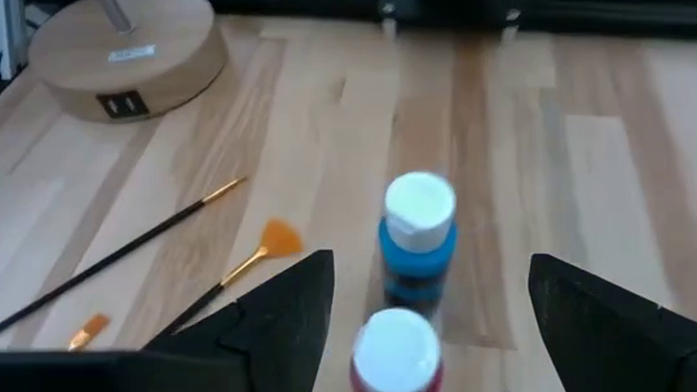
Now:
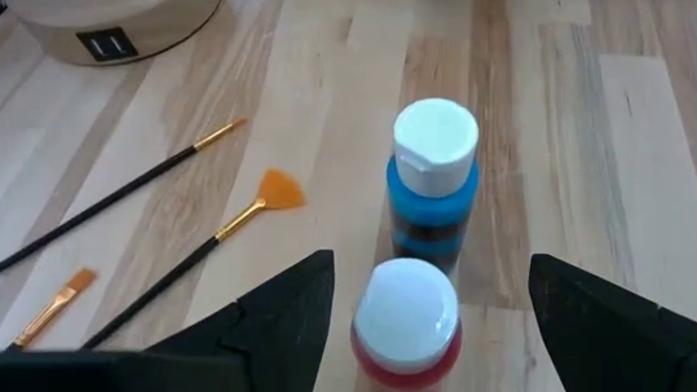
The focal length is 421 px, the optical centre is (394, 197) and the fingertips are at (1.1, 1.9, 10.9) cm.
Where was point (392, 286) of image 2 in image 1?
[384, 331]
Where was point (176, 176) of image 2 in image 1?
[184, 228]
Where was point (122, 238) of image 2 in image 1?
[134, 285]
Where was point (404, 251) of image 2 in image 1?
[393, 297]
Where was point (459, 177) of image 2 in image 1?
[440, 237]
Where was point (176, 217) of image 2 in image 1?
[185, 265]
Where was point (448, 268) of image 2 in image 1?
[431, 313]
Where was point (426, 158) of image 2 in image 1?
[412, 223]
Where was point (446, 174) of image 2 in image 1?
[429, 234]
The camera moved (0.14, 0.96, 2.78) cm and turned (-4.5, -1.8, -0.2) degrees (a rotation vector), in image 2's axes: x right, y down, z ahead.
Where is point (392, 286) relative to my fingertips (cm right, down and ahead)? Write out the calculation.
Same point in image 1: (384, 331)
Lens distortion: small
With the camera's turn undone = (384, 331) rotated by (4.5, 1.8, 0.2) degrees = (397, 295)
Disparity in y = 295 - 286 = 9 px, too small to triangulate
Depth by eye ~ 10.7 cm
Right of the camera = (x - centre x) * depth / focal length = (392 - 394) * 10.7 / 421 = -0.1 cm
Down from the camera = (y - centre y) * depth / focal length = (286 - 197) * 10.7 / 421 = 2.3 cm
From the fingertips = (right, down, depth) - fingertips = (-0.1, 2.3, 10.7) - (1.1, 1.9, 10.9) = (-1.2, 0.4, -0.2) cm
Is that point where the fingertips would close? yes
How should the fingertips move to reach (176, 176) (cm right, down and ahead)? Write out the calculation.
Same point in image 1: (184, 228)
Lens distortion: small
With the camera's turn undone = (184, 228) rotated by (4.5, 1.8, 0.2) degrees = (201, 194)
Disparity in x = 201 - 176 = 25 px
Pixels from centre = 201 - 394 = -193 px
Depth = (focal length * move right - pixels from centre * move ahead) / disparity = (421 * 0.14 - (-193) * 2.78) / 25 = (58.94 - (-536.54)) / 25 = 595.48 / 25 = 23.8 cm
Right of the camera = (x - centre x) * depth / focal length = (176 - 394) * 23.8 / 421 = -12.3 cm
Down from the camera = (y - centre y) * depth / focal length = (176 - 197) * 23.8 / 421 = -1.2 cm
From the fingertips = (right, down, depth) - fingertips = (-12.3, -1.2, 23.8) - (1.1, 1.9, 10.9) = (-13.4, -3.1, 12.9) cm
Is that point where the fingertips would close? no
